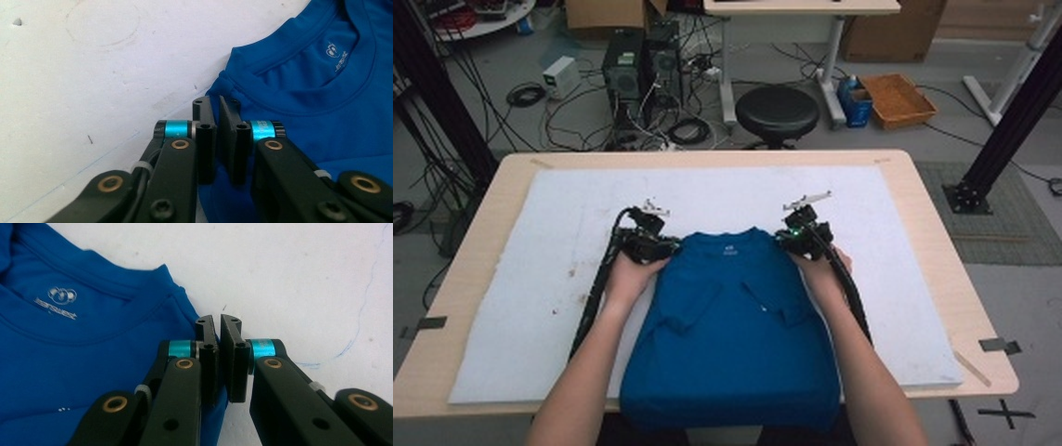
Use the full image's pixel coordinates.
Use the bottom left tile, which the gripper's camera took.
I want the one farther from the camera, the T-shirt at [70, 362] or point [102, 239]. point [102, 239]
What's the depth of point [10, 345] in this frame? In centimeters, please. ~11.3 centimeters
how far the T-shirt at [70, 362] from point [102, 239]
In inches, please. ~3.8 inches
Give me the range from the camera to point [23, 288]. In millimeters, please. ~127 millimeters
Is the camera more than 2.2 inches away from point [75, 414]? yes
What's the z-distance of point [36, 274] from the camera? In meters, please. ~0.132 meters
